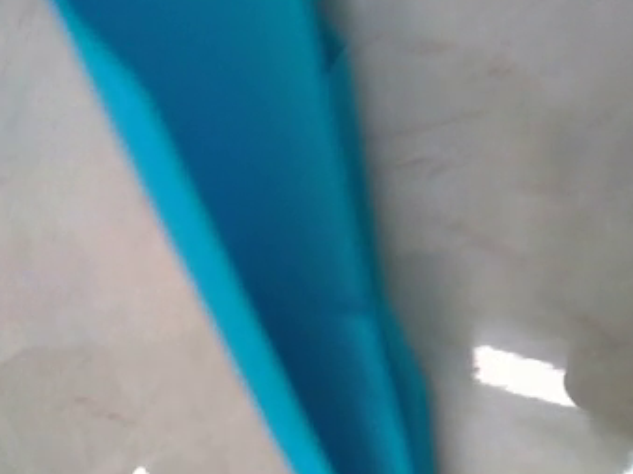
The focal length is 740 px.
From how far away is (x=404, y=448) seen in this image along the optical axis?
0.411 feet

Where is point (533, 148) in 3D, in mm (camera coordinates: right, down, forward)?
(30, -12, 103)

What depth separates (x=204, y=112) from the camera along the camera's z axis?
14.3 cm

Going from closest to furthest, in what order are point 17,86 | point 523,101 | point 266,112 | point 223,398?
1. point 523,101
2. point 266,112
3. point 223,398
4. point 17,86

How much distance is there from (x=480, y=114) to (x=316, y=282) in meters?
0.04

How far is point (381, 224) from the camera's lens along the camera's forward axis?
0.12 m

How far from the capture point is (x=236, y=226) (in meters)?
0.14

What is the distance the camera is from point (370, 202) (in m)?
0.12

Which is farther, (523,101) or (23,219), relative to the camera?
(23,219)

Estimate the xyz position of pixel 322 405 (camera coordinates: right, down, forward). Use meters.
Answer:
(0.001, 0.032, 0.138)

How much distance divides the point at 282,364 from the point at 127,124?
2.45 inches

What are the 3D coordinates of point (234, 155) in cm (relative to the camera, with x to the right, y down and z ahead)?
(-1.5, -1.5, 14.0)

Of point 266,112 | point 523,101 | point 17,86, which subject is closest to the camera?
point 523,101

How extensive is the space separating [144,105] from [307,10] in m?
0.05

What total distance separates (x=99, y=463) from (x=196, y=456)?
51 mm

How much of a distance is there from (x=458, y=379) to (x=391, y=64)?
0.05m

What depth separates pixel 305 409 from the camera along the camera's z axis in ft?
0.46

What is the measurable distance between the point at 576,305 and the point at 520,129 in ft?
0.08

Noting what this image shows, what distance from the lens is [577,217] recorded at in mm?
101

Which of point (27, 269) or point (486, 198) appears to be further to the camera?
point (27, 269)

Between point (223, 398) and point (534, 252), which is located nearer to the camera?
point (534, 252)

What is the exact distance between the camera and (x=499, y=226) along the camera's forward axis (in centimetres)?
10.9

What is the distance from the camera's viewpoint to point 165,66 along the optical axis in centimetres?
14.7
